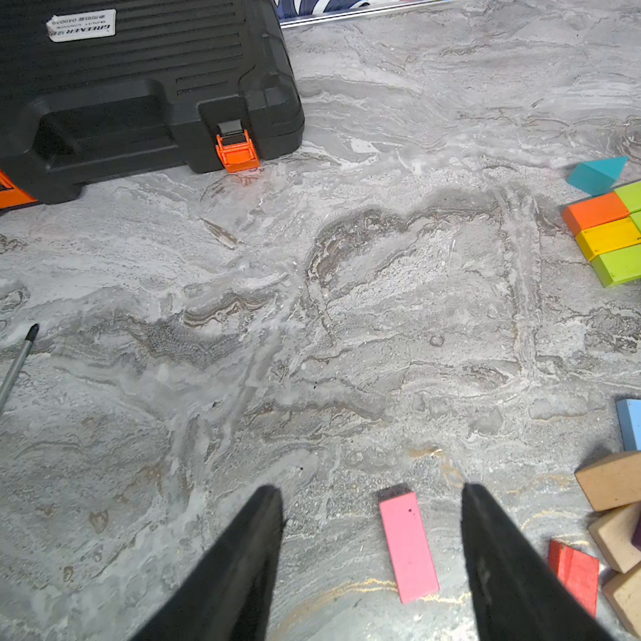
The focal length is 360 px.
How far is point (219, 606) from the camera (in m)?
0.061
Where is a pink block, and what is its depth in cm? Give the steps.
Position in the image: (407, 546)
Edges: (388, 548), (426, 538)
Span in the image = sqrt((426 - 388)^2 + (548 - 538)^2) = 39 px
True span ≈ 2.9 cm
Depth = focal length * true span / span in the image = 360 * 2.9 / 39 = 26.8 cm
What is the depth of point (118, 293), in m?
0.344
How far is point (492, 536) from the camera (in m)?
0.076
